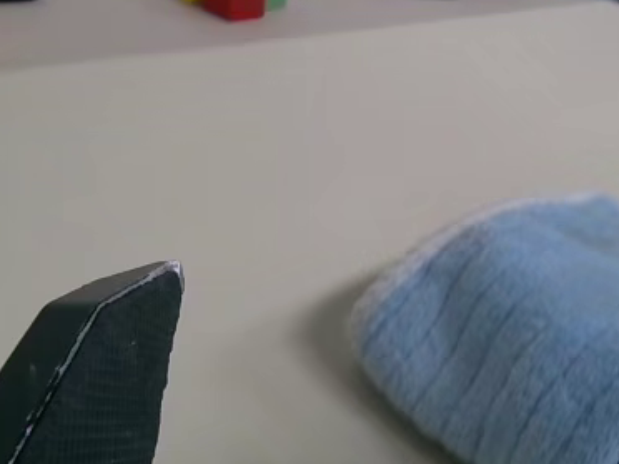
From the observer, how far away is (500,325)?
19.7cm

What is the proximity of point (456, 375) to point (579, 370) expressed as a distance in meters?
0.038

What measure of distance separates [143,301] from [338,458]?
0.413 ft

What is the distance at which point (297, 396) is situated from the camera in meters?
0.217

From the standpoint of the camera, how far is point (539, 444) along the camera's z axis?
175 mm

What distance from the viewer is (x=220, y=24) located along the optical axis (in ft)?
1.799

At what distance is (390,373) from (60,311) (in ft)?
0.490

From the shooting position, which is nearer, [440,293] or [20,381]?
[20,381]

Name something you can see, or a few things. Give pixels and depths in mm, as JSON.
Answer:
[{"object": "towel", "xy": [533, 358], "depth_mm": 186}]

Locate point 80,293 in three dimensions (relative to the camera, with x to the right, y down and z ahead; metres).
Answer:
(-0.029, 0.008, 0.085)

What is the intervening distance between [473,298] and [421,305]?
0.017 meters

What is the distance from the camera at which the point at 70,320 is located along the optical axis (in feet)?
0.249

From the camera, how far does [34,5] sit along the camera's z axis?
1.752 feet

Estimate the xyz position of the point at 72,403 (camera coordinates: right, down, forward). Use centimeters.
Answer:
(-2.4, 1.8, 6.8)

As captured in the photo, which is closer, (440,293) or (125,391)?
(125,391)

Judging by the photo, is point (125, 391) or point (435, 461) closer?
point (125, 391)

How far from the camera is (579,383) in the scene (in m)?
0.176

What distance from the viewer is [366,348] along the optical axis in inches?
8.54
